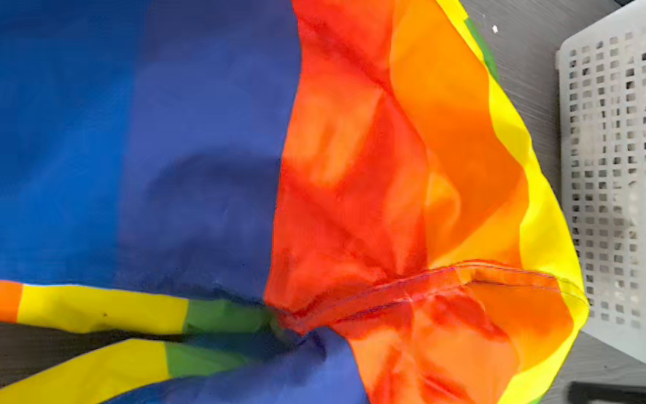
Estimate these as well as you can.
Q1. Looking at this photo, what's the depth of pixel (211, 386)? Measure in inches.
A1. Around 6.8 inches

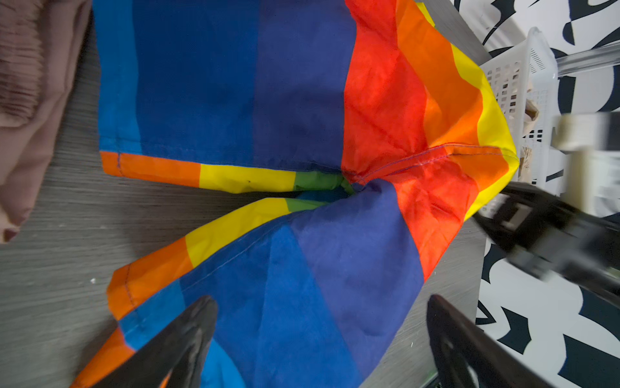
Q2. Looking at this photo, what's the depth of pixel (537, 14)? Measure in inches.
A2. Around 17.6 inches

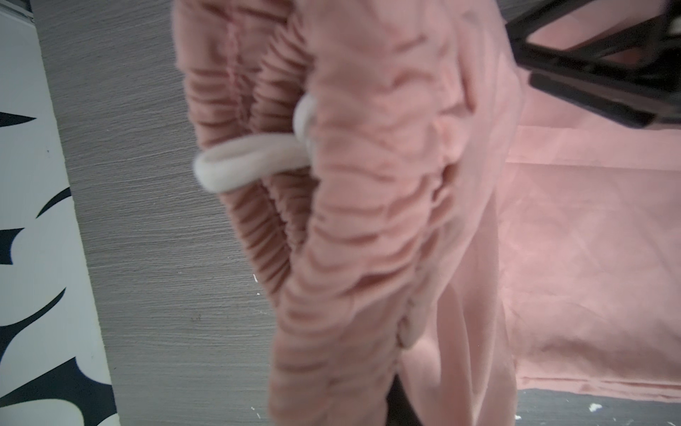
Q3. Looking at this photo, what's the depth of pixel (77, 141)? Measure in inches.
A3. Around 12.1 inches

